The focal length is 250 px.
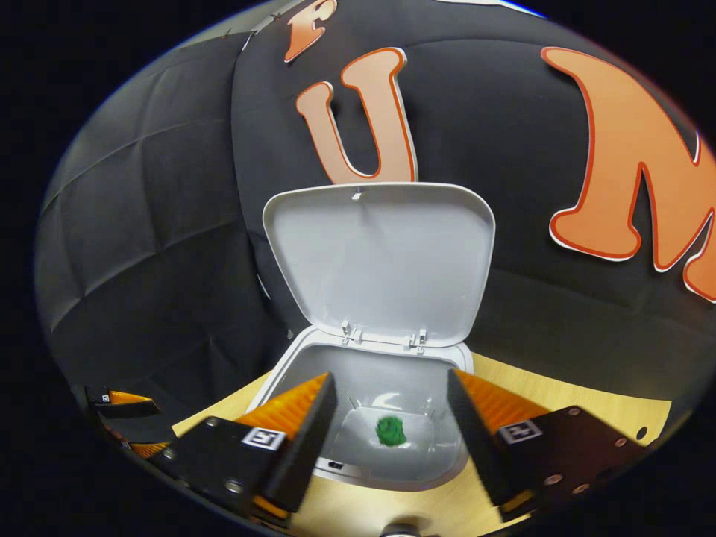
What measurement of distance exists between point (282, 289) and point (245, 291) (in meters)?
0.138

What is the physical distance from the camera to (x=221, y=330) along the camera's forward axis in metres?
0.699

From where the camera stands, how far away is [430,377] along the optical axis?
28.0 cm

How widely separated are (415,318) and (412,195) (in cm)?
14.9

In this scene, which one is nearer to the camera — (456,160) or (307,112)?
(456,160)

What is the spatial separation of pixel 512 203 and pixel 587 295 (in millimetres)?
181

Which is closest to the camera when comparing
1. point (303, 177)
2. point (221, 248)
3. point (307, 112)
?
point (307, 112)

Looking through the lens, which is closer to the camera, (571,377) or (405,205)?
(405,205)

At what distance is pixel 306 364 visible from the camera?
0.286 metres

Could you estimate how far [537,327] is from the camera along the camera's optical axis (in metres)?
0.301

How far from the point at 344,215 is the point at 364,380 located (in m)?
0.281

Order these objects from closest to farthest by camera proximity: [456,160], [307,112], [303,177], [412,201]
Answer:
[412,201] → [456,160] → [307,112] → [303,177]

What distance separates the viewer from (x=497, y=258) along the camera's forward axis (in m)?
0.299

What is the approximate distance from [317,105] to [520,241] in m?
0.421

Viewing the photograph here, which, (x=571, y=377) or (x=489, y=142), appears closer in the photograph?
(x=489, y=142)

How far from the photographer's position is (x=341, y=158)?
1.260ft

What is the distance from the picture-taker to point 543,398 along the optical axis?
329 millimetres

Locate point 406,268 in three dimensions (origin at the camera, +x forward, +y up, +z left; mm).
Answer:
(218, 0, -45)

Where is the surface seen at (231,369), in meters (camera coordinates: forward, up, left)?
(0.757, -0.432, 0.499)

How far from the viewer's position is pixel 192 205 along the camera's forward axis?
1.774 feet

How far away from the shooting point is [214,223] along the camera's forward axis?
60.6 cm

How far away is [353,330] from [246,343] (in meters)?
0.679

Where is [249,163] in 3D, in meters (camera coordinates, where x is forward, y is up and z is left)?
(0.541, 0.317, 0.298)
